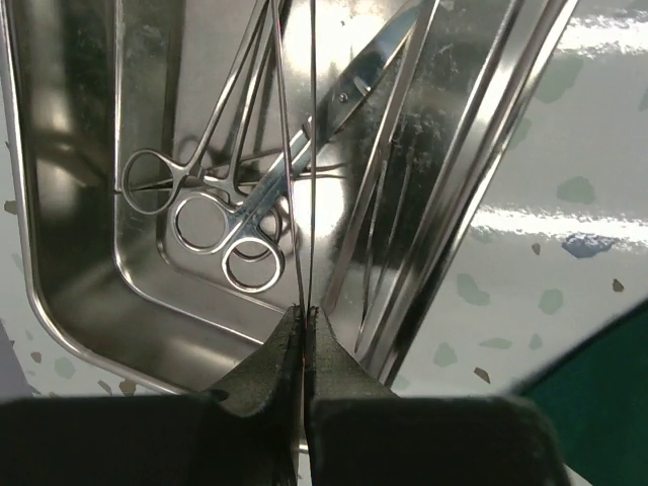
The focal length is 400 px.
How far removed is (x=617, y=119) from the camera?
0.424 feet

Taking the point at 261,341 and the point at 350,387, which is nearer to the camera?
the point at 350,387

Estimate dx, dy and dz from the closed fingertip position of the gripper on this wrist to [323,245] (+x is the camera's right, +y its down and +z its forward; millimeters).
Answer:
(5, -25, 27)

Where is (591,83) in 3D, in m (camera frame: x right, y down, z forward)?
(0.085, -0.053, 0.127)

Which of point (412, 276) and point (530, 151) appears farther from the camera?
point (412, 276)

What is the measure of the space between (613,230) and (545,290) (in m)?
0.03

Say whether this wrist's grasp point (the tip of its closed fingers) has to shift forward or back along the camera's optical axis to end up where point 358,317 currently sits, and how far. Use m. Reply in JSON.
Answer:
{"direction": "forward", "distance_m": 0.038}

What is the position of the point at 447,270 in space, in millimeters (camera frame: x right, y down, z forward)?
(49, 10, 167)

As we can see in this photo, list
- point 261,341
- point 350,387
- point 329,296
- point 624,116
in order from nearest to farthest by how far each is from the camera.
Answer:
point 350,387 < point 624,116 < point 329,296 < point 261,341

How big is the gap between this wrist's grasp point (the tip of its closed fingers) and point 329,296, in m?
0.04

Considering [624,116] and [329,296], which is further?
[329,296]

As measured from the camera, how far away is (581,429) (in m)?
0.18

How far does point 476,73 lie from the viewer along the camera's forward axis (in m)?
0.13

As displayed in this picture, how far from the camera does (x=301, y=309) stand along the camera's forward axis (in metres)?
0.14

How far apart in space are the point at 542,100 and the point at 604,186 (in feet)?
0.13

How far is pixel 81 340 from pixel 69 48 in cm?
12.5

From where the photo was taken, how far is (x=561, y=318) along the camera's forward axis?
16.3 centimetres

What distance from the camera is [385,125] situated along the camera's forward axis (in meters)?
0.15

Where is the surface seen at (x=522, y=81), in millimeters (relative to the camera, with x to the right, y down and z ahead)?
(65, -55, 131)

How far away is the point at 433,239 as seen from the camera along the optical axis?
0.529ft

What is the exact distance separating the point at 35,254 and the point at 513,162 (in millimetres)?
198

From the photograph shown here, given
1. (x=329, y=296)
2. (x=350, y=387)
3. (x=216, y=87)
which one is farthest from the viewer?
(x=329, y=296)

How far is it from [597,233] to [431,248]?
0.199ft

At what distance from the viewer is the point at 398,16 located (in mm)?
132

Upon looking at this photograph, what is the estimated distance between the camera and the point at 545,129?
13.6 cm

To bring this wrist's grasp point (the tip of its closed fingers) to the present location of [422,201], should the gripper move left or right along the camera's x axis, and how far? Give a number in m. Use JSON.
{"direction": "right", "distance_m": 0.045}
